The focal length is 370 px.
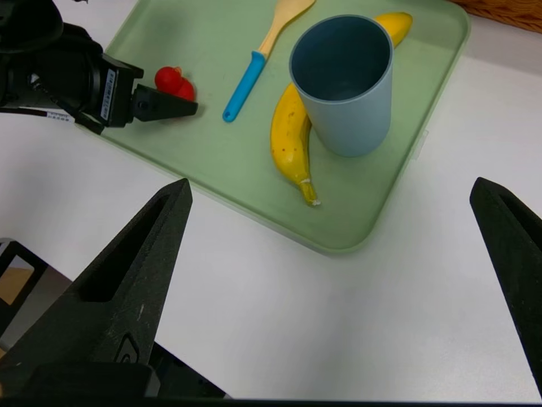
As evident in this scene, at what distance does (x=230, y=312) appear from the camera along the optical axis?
0.329 m

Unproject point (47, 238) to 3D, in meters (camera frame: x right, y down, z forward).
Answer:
(-0.242, 0.038, 0.415)

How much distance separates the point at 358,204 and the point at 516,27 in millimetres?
225

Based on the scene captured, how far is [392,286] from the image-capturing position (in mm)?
293

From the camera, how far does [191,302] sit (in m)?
0.343

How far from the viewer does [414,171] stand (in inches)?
12.39

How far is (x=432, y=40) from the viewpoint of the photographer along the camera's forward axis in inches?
13.49

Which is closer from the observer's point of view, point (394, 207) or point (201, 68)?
point (394, 207)

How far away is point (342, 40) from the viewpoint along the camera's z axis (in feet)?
0.893

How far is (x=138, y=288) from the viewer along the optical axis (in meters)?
0.084

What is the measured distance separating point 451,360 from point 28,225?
0.448m

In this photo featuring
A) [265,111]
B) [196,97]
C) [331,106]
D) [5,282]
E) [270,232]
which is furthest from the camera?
[5,282]

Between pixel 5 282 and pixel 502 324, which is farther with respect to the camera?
pixel 5 282

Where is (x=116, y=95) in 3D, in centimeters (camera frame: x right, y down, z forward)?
(-12.4, -8.7, 30.3)

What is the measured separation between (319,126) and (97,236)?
262 millimetres

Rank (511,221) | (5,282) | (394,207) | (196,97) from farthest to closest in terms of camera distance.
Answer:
(5,282), (196,97), (394,207), (511,221)

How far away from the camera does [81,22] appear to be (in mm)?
503

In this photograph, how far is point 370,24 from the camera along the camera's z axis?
247 millimetres

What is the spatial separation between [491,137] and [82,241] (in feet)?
1.353

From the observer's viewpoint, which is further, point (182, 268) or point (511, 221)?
point (182, 268)

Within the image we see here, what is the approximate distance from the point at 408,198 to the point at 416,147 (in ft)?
0.159

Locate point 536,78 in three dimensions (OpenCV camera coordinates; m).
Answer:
(0.235, -0.111, 0.306)

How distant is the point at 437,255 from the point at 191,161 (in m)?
0.252
